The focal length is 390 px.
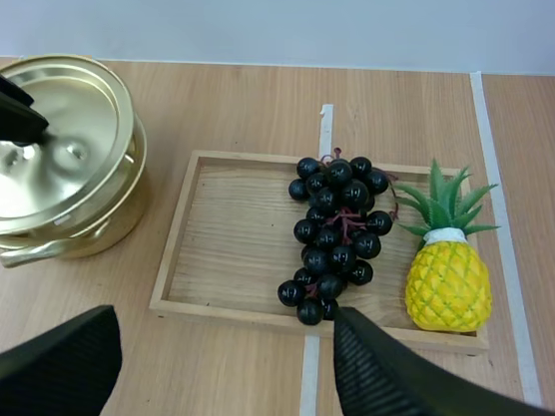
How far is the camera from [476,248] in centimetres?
32.5

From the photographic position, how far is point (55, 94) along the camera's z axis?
335 millimetres

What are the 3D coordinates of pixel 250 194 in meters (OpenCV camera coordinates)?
(-0.026, -0.013, 0.373)

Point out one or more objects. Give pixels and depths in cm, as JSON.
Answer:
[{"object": "toy pineapple", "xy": [447, 279], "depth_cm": 26.6}]

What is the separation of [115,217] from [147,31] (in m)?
0.249

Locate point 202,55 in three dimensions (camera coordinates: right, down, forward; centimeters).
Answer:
(-9.1, -18.4, 46.8)

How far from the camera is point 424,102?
430mm

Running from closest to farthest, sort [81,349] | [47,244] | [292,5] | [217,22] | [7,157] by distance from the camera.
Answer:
[81,349] < [47,244] < [7,157] < [292,5] < [217,22]

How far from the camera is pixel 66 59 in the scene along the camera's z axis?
1.114ft

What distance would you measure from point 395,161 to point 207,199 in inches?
7.59

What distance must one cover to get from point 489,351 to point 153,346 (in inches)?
10.67

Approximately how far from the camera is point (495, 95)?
431 mm

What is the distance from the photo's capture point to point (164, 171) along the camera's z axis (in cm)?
40.2

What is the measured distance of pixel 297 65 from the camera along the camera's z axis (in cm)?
46.7

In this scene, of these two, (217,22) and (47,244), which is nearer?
(47,244)

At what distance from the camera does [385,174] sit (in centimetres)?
33.7

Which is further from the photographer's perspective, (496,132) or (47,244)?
(496,132)

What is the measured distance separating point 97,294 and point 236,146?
0.200 m
